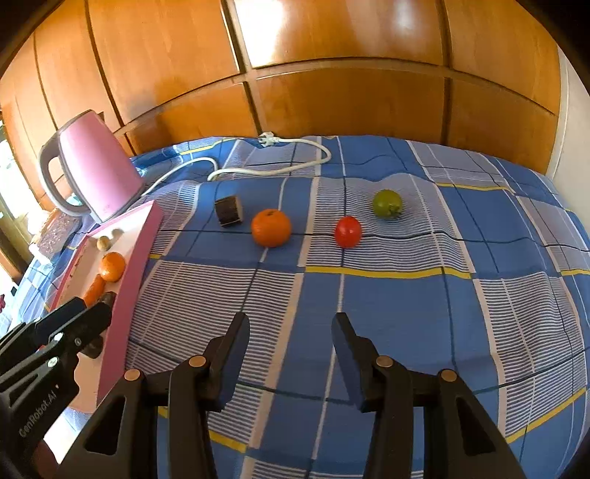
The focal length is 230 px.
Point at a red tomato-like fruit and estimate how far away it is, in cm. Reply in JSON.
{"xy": [349, 230], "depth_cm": 19.5}
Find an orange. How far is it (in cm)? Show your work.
Position in the image: (271, 225)
Edges: (251, 228), (291, 228)
Apparent size = 291 − 251 = 40 px
Actual size ≈ 3.8 cm
Depth = focal length × actual size / apparent size = 230 × 3.8 / 40 = 21.9 cm
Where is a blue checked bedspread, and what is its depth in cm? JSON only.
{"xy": [476, 283], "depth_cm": 15.2}
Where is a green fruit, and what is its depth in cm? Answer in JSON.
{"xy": [388, 203], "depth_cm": 21.0}
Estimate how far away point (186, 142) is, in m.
0.426
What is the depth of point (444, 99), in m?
0.273
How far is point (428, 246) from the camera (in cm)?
18.6
